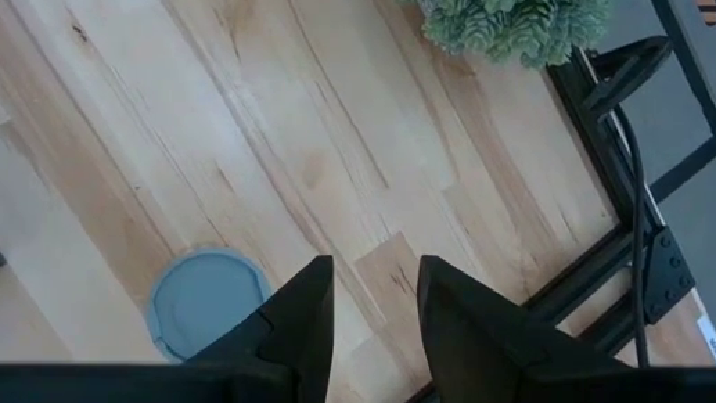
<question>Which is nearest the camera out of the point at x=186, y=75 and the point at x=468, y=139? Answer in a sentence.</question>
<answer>Between the point at x=468, y=139 and the point at x=186, y=75, the nearer to the camera turns out to be the point at x=186, y=75.</answer>
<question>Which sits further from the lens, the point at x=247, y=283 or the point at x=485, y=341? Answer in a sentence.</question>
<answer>Depth comparison of the point at x=485, y=341 and the point at x=247, y=283: the farther is the point at x=247, y=283.</answer>
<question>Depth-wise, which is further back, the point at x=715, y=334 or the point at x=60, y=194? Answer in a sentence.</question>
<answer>For the point at x=715, y=334 versus the point at x=60, y=194, the deeper object is the point at x=715, y=334.</answer>
